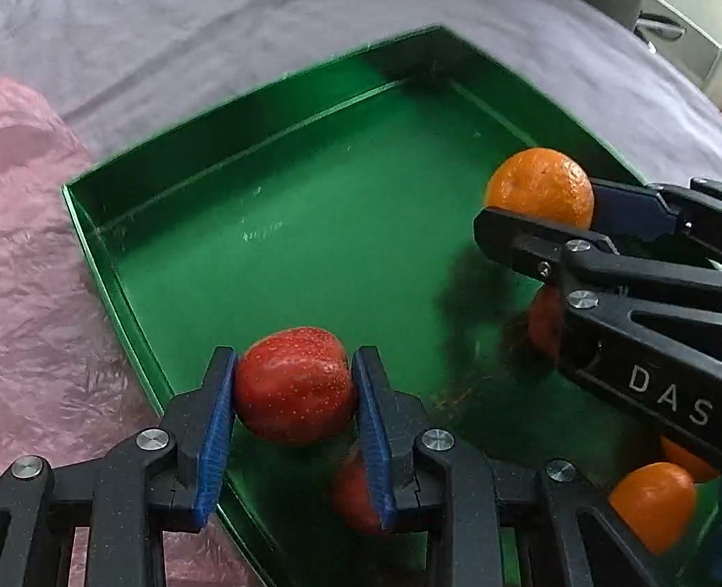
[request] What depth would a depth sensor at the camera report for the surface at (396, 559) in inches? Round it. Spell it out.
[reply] Five inches.
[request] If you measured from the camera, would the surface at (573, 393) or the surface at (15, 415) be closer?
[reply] The surface at (15, 415).
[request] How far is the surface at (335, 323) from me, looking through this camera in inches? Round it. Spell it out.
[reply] Six inches.
